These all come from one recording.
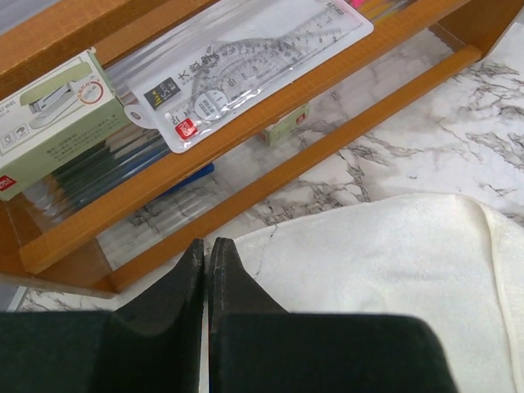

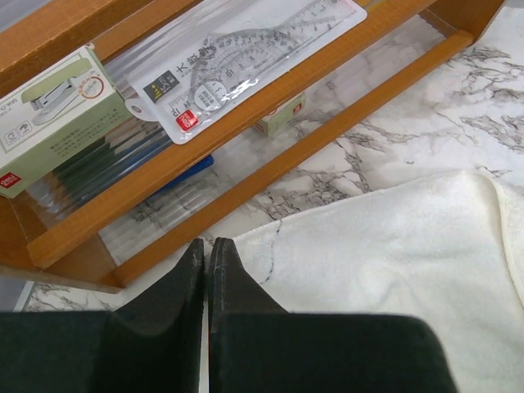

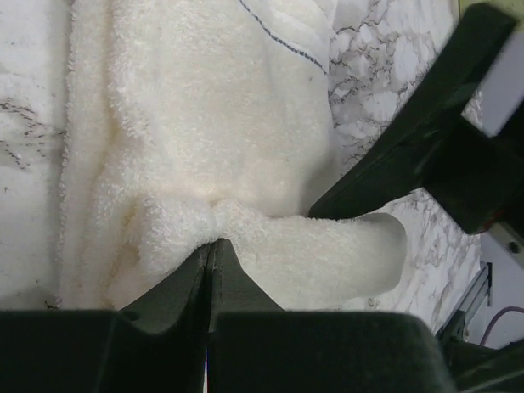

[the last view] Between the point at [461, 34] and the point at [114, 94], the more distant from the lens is the point at [461, 34].
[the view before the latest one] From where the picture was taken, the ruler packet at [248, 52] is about 11 inches away.
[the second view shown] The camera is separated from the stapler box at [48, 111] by 9 inches.
